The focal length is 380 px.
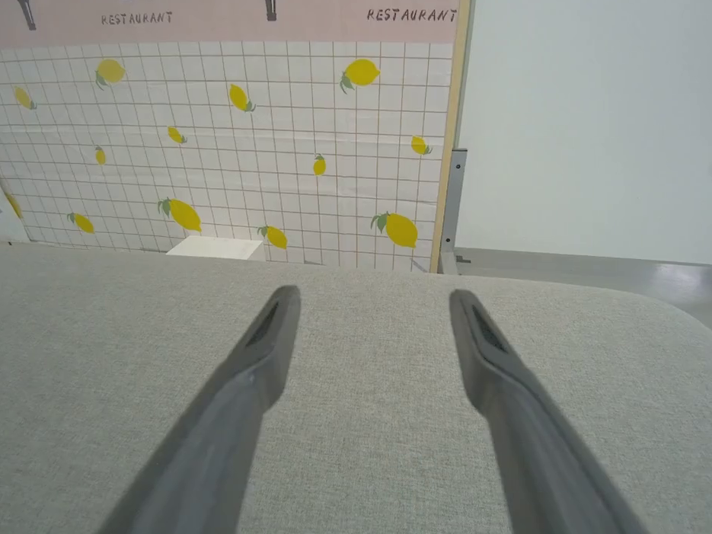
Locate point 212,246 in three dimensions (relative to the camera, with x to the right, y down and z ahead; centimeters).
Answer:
(-38.4, -5.5, 100.7)

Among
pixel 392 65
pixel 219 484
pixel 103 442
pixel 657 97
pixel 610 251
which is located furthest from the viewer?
pixel 610 251

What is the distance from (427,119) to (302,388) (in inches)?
27.03

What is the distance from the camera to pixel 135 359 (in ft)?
1.042

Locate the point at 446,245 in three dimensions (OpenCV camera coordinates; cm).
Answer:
(26.5, -6.3, 109.4)

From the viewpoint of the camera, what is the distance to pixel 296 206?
0.960 meters

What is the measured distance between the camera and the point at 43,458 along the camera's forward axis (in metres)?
0.239

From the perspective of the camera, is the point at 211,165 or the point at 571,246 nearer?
the point at 211,165

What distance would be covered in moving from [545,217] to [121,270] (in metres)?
1.017

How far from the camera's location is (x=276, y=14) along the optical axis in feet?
2.465

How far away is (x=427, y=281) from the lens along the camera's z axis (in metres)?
0.447

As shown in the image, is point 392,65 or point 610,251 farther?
point 610,251

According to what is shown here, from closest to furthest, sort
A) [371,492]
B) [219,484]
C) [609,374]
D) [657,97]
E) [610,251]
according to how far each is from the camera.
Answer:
[219,484] < [371,492] < [609,374] < [657,97] < [610,251]

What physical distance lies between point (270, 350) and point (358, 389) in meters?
0.218

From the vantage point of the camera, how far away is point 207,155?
0.929m

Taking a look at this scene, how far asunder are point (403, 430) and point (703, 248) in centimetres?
120.8

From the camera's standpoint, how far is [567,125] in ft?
3.002

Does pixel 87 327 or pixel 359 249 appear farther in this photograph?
pixel 359 249

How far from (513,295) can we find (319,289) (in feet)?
0.726

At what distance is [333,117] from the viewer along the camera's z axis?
83.4 cm

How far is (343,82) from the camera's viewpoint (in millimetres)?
796

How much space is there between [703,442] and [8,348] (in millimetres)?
579

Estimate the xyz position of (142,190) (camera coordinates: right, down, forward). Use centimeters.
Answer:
(-58.0, -20.7, 100.9)
